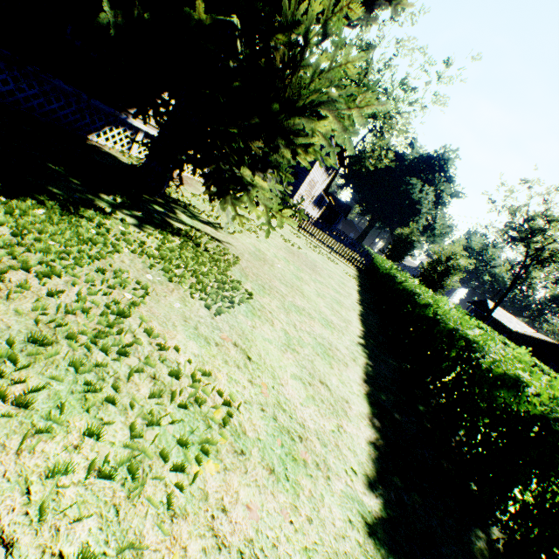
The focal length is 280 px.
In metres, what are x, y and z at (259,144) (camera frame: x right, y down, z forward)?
(-0.42, -2.88, 5.96)

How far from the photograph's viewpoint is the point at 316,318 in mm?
6254

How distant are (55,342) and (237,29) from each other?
4993mm

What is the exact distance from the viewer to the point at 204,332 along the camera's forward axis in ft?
11.0

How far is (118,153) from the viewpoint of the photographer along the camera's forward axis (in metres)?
8.70

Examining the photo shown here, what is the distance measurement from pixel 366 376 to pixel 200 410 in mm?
3576

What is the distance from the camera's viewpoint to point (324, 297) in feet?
27.5

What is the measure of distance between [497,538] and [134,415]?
11.9 ft

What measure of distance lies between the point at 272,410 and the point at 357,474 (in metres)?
1.06

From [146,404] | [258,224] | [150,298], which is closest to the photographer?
[146,404]

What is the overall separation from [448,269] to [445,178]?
51.9 meters

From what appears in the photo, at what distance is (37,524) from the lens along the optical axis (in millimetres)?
1300

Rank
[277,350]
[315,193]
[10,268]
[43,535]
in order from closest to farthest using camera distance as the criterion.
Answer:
1. [43,535]
2. [10,268]
3. [277,350]
4. [315,193]

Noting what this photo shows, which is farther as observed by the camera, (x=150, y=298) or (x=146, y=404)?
(x=150, y=298)

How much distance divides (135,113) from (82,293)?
436 cm

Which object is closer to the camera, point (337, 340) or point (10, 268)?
point (10, 268)

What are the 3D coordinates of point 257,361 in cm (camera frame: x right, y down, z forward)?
(-28, 102, 347)

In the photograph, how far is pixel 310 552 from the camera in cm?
190

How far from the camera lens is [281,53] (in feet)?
16.3

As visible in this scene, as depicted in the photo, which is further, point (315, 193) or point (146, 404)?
point (315, 193)

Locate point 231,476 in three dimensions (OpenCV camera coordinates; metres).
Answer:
(-0.35, 1.43, 2.03)

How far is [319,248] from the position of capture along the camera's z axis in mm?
19750

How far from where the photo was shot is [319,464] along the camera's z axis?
262cm
